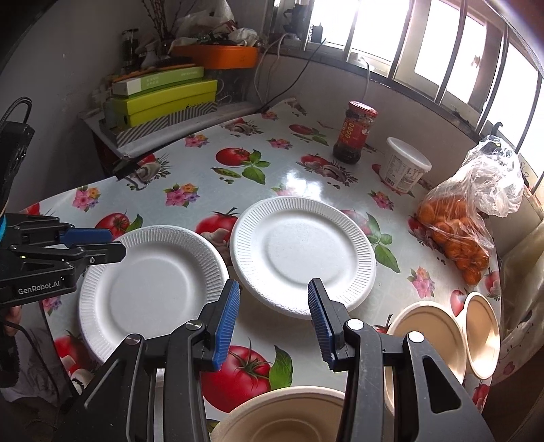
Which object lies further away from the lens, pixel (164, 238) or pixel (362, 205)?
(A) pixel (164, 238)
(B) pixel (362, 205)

B

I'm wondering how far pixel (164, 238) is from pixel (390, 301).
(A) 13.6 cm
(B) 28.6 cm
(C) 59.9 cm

B

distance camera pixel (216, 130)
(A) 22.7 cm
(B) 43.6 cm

B

